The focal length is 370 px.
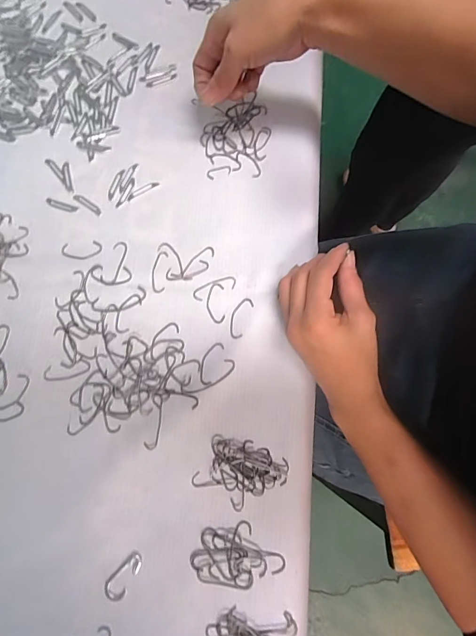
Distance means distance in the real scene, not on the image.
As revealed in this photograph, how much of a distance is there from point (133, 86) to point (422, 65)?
0.275m

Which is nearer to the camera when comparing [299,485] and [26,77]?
[299,485]

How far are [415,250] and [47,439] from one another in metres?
0.464

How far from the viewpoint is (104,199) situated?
1.180ft

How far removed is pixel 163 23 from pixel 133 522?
0.499 meters

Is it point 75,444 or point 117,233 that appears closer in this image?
point 75,444

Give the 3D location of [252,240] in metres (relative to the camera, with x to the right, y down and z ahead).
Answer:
(0.014, -0.075, 0.353)

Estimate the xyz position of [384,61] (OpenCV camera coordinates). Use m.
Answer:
(0.110, -0.193, 0.277)

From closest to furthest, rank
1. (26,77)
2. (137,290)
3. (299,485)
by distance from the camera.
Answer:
(299,485)
(137,290)
(26,77)

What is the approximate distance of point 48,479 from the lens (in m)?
0.310

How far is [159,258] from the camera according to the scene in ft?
1.144

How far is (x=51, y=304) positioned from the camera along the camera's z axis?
340 millimetres

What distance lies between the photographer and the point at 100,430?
1.044 ft

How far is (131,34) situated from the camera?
1.299ft

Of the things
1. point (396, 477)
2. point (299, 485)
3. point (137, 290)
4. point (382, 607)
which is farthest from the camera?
point (382, 607)

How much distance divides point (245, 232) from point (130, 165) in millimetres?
135

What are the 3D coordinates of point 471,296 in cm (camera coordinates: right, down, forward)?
(24.1, -2.3, 37.8)

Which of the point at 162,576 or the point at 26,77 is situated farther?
the point at 26,77

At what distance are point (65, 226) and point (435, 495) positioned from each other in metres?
0.387

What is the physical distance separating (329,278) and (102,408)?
0.223 metres

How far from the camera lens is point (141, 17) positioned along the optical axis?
0.401 m

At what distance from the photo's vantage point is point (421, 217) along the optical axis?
121.1cm

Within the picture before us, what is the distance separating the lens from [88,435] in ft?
1.041
